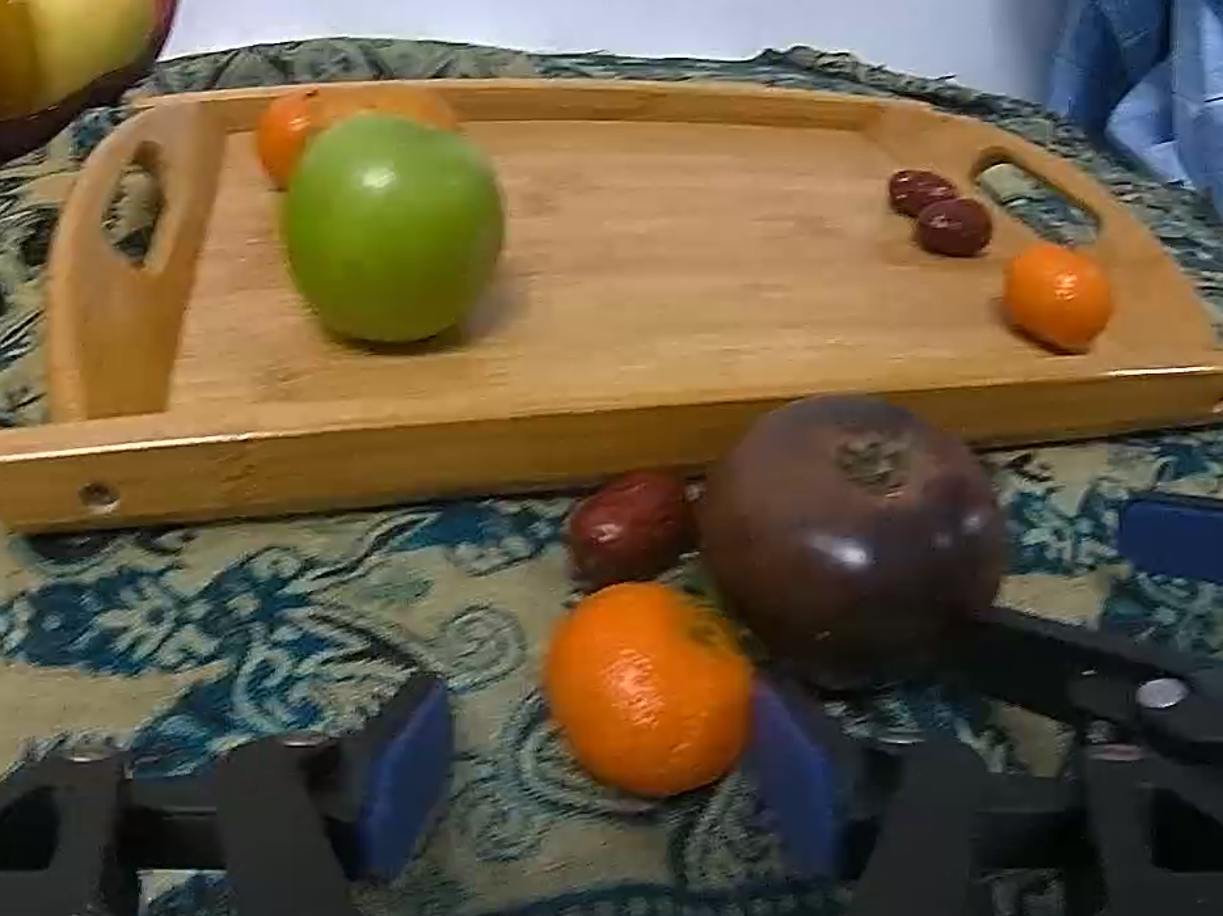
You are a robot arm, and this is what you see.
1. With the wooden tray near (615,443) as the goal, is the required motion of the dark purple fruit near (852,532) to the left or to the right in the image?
Left
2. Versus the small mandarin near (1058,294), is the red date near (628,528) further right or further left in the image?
Left
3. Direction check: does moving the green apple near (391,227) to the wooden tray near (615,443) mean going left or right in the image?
Right
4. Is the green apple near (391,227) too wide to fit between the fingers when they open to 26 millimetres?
Yes
